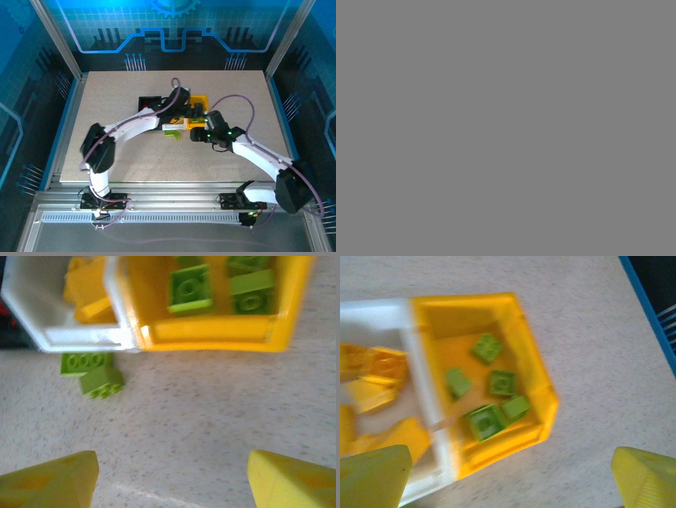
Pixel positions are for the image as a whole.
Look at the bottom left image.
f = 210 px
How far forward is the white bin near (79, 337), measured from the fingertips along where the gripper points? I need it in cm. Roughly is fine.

Around 13 centimeters forward.

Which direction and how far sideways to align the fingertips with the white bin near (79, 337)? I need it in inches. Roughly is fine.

4 inches left, roughly.

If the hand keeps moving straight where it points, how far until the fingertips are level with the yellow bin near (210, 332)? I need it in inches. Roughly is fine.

4 inches.

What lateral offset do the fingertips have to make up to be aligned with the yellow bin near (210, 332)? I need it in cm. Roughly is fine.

Around 3 centimeters right.

